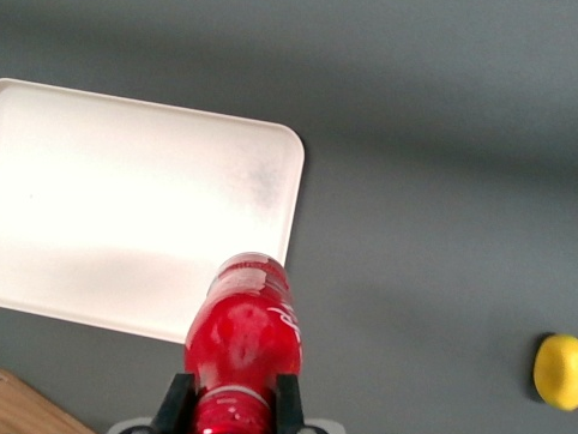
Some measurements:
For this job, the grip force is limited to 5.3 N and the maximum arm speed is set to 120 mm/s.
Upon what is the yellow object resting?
On a grey surface.
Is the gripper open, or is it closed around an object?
The gripper is closed around a red object.
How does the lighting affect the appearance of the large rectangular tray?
The tray appears very bright and partly overexposed.
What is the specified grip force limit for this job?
The grip force limit is 5.3 N.
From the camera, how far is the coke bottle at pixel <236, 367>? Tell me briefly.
156 mm.
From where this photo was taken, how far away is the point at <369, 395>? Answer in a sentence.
I'd estimate 544 mm.
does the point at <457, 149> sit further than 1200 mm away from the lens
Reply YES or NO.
NO
